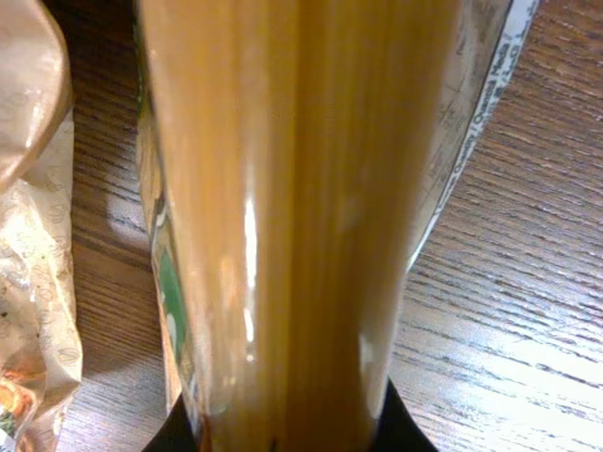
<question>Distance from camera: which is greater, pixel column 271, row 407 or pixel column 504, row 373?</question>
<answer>pixel column 504, row 373</answer>
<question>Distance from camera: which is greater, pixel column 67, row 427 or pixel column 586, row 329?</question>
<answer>pixel column 67, row 427</answer>
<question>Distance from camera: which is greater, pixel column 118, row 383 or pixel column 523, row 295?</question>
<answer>pixel column 118, row 383</answer>
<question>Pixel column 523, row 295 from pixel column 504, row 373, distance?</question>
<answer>about 0.025 m</answer>
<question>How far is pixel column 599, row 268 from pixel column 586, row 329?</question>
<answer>about 0.018 m</answer>
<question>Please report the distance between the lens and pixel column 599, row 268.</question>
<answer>about 0.095 m</answer>
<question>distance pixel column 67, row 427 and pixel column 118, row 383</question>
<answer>about 0.037 m</answer>
